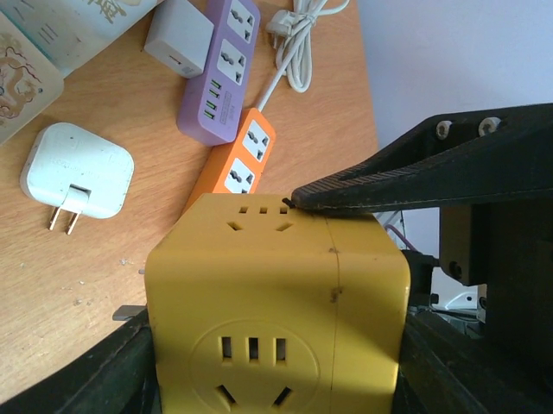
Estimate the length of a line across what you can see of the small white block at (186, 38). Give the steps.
Physical size ~ 5.2 cm
Edge pixels: (149, 27), (209, 46)
Size in pixels = sqrt((209 - 149)**2 + (46 - 27)**2) = 63 px
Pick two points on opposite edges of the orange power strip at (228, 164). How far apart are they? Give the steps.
Physical size ~ 5.7 cm
Edge pixels: (209, 155), (258, 179)
Size in pixels = sqrt((258 - 209)**2 + (179 - 155)**2) = 55 px
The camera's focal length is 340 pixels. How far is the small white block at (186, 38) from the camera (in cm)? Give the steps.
Distance from the camera = focal length * physical size / size in pixels = 340 * 5.2 / 63 = 28.1 cm
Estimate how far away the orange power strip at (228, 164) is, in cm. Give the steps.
Distance from the camera = focal length * physical size / size in pixels = 340 * 5.7 / 55 = 35.2 cm
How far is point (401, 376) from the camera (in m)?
0.065
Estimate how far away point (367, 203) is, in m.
0.093
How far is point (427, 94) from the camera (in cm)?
65.5
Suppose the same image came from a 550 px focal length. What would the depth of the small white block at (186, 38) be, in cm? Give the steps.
Distance from the camera = focal length * physical size / size in pixels = 550 * 5.2 / 63 = 45.4 cm
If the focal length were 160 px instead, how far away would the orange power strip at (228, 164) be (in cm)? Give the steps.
Distance from the camera = focal length * physical size / size in pixels = 160 * 5.7 / 55 = 16.6 cm
